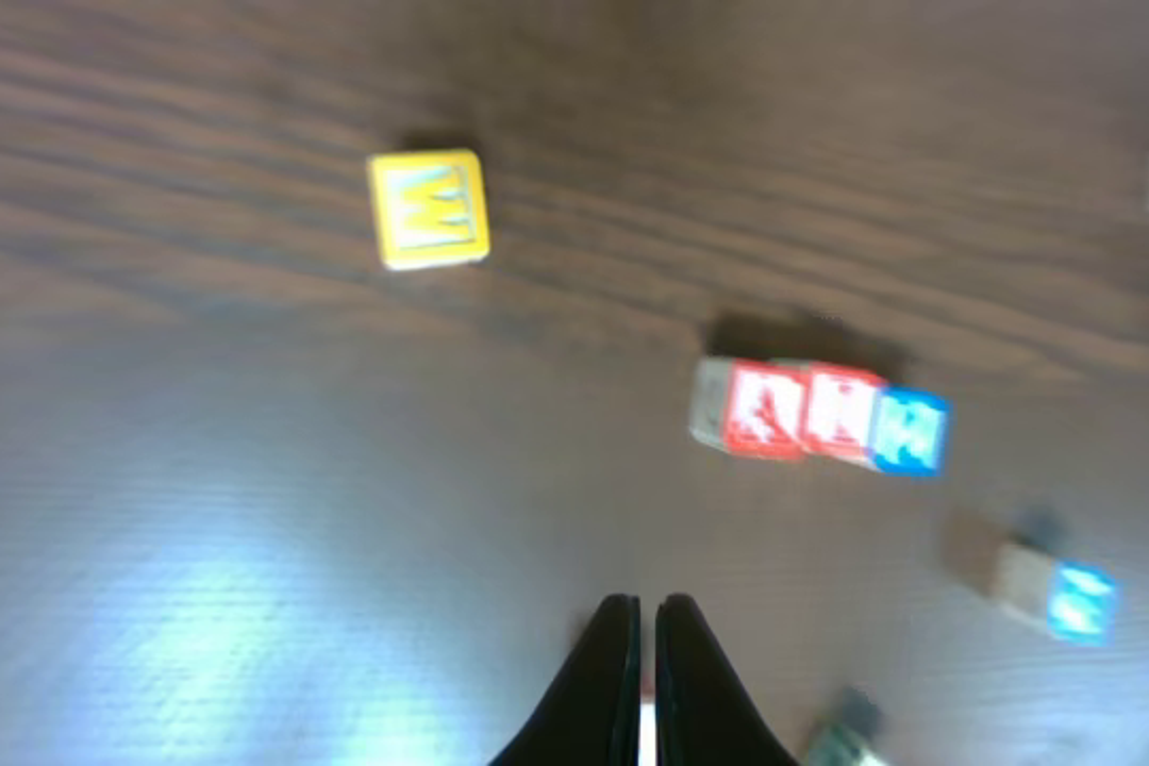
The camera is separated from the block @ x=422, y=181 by 19.8 centimeters.
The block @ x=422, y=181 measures 3.1 centimeters across.
